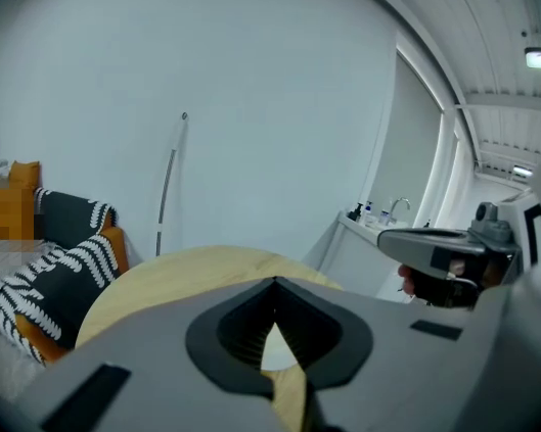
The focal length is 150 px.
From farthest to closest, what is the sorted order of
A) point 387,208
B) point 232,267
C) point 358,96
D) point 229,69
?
point 387,208 → point 358,96 → point 229,69 → point 232,267

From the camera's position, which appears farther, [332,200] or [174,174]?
[332,200]

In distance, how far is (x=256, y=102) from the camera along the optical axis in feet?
1.99

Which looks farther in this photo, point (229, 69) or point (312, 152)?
point (312, 152)

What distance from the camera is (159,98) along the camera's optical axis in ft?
1.60

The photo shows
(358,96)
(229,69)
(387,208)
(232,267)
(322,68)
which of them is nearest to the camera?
(232,267)

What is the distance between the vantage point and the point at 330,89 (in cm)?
65.1

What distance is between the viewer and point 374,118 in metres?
0.78

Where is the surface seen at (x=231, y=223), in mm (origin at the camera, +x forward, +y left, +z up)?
(798, 204, -39)

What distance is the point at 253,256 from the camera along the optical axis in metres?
0.48

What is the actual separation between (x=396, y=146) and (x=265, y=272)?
1353mm

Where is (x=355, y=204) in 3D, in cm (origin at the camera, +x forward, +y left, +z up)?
(97.9, -58.6, 7.2)

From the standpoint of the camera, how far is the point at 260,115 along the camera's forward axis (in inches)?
25.00

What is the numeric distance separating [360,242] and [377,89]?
1027 millimetres

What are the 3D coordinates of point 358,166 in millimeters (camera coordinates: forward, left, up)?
(879, -568, 312)

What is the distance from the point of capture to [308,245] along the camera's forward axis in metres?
1.00

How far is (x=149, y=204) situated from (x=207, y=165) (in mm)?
350

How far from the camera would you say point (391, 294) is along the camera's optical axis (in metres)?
0.74

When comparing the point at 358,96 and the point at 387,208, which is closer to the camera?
the point at 358,96

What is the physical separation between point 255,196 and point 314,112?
1.787 feet

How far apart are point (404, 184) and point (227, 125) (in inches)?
59.13

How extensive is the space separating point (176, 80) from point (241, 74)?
30.0cm

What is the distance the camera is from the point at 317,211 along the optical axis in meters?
0.92
